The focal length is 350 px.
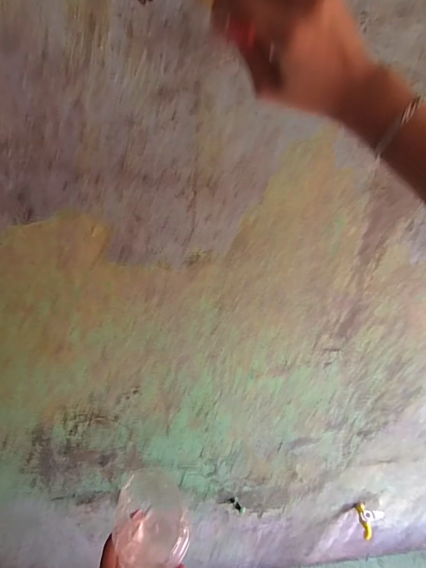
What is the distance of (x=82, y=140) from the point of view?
15.23 inches

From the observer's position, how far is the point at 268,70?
256 millimetres

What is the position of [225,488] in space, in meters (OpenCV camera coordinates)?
(0.030, 0.513, 0.876)

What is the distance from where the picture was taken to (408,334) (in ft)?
2.200

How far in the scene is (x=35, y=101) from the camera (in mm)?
360

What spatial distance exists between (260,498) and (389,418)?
409 mm

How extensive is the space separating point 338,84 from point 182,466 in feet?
2.580

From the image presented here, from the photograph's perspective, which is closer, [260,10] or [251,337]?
[260,10]

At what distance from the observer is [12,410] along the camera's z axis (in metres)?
0.616

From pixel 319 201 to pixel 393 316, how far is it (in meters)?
0.298

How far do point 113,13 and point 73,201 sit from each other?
0.197 metres

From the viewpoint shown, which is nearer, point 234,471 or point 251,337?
point 251,337

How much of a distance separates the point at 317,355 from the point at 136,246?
0.398m

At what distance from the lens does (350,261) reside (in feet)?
1.781

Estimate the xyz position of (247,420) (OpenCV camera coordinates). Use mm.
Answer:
(72, 287, 737)

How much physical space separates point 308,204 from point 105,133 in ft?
0.885

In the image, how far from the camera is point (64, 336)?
0.542 metres

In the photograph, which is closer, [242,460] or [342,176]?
[342,176]

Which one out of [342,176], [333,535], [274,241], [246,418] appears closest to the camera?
[342,176]

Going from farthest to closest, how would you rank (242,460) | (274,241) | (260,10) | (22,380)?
1. (242,460)
2. (22,380)
3. (274,241)
4. (260,10)

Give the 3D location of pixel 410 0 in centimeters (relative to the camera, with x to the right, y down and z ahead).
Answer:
(20.4, -29.3, 36.1)

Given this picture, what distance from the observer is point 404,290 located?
0.601m

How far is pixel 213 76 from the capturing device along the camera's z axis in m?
0.369
